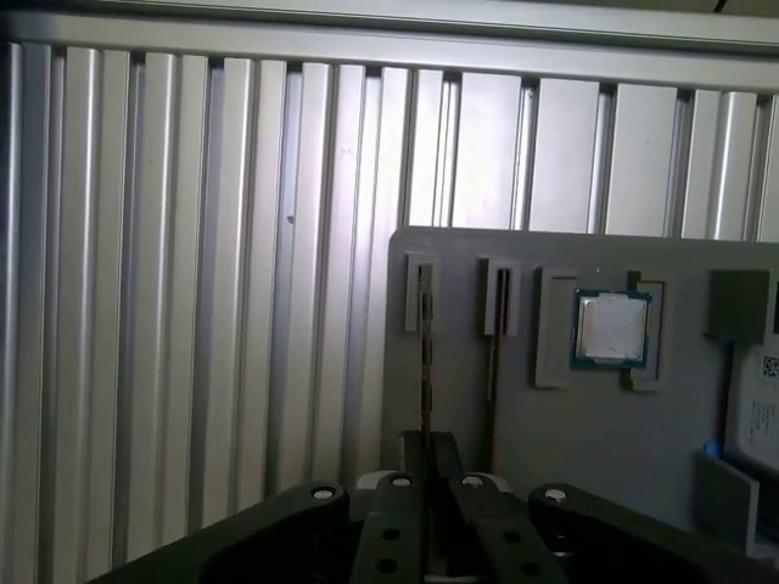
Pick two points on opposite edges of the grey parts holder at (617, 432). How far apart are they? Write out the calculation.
True size ≈ 17.0 cm
Edge pixels: (386, 365), (725, 386)
Size in the image = √((725 − 386)² + (386 − 365)²) = 340 px
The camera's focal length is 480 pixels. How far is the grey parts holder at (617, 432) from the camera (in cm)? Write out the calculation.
Distance from the camera = focal length × true size ÷ size in the image = 480 × 17.0 ÷ 340 = 24.0 cm
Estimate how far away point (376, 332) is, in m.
0.244
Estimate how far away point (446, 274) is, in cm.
23.7
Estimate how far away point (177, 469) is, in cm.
25.0
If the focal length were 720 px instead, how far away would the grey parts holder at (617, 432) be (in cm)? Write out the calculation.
Distance from the camera = focal length × true size ÷ size in the image = 720 × 17.0 ÷ 340 = 36.0 cm
